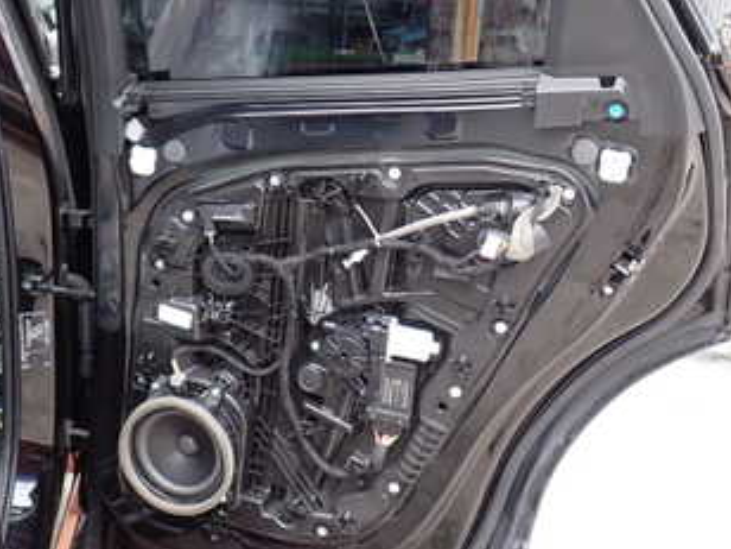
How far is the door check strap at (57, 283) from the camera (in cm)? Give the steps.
Endpoints: (20, 278), (93, 289)
Actual size ≈ 10.6 cm
Size in pixels = sqrt((93 - 20)^2 + (289 - 278)^2) = 74 px
Focal length ≈ 1150 px
Depth = focal length * actual size / size in pixels = 1150 * 10.6 / 74 = 164.7 cm
